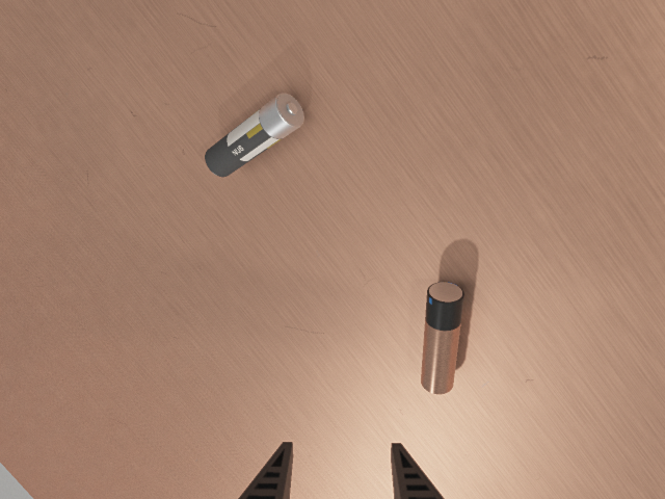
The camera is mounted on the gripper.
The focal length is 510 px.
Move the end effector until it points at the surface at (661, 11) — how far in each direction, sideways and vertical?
8.2 cm right; 10.8 cm up.
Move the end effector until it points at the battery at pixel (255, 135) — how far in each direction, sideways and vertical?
3.4 cm left; 6.7 cm up.
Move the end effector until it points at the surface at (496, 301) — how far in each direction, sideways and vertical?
6.0 cm right; 0.7 cm up.
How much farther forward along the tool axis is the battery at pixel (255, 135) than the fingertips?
Approx. 9.5 cm.
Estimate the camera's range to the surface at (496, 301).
Approx. 20.0 cm.
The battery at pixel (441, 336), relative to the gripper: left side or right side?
Right.
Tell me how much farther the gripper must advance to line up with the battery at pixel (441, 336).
Approx. 6.9 cm.
